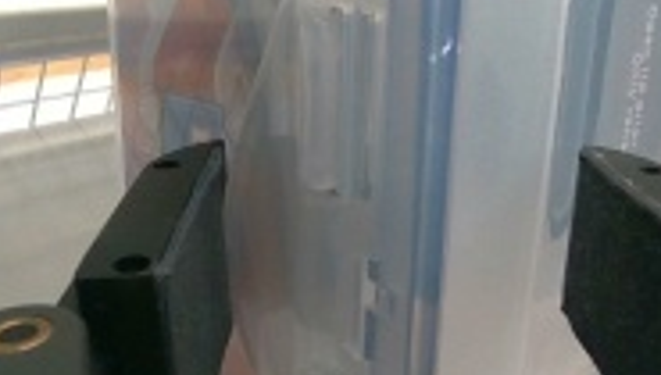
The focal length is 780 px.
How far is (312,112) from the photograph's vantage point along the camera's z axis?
0.319 ft

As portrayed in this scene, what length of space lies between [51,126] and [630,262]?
40.6 centimetres

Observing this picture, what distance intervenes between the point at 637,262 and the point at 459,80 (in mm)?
29

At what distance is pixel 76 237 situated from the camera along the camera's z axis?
391mm

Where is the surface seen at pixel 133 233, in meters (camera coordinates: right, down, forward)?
(-0.021, 0.005, 0.084)

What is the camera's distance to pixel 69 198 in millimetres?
410

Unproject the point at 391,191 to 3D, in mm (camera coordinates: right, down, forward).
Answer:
(7, 1, 92)

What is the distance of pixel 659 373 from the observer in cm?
8.2

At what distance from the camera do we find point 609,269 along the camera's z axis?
0.09 meters

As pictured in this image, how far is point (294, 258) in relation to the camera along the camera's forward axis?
0.342 ft

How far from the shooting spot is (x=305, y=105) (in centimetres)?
9.8

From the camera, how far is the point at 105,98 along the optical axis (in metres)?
0.48

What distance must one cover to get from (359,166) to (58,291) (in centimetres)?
30.3

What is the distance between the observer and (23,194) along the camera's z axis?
398 mm

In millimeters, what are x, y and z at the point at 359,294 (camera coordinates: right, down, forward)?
(4, 14, 98)
